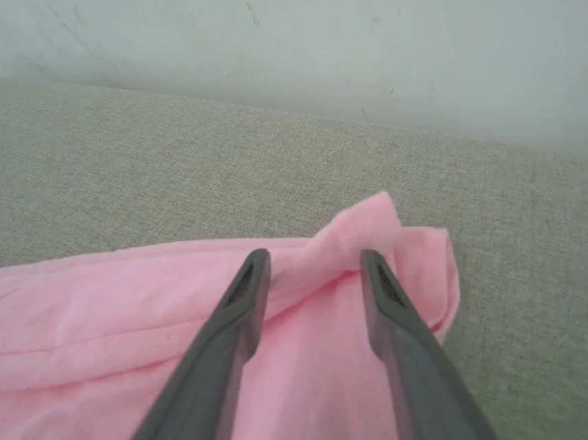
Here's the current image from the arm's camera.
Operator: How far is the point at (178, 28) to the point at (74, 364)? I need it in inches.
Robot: ~12.6 inches
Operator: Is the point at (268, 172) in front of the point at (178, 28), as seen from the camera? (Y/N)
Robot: Y
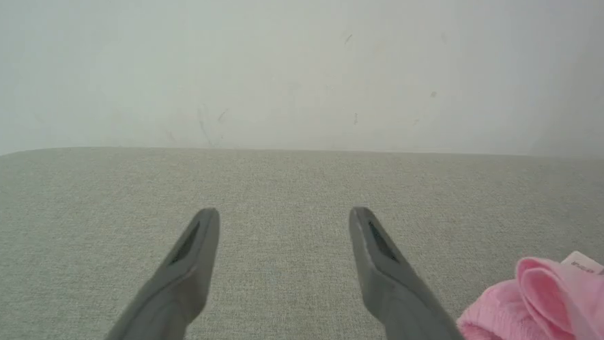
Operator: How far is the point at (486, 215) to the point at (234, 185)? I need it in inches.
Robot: ~9.8 inches
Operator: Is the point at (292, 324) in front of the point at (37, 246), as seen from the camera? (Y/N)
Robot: Y
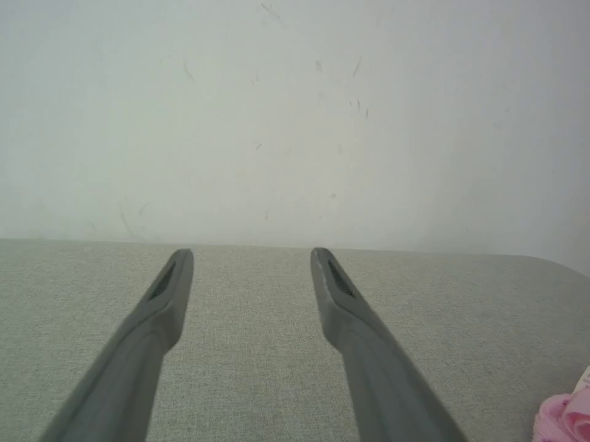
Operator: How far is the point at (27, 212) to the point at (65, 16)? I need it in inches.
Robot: ~13.1 inches
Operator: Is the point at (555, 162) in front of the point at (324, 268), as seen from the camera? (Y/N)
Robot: N
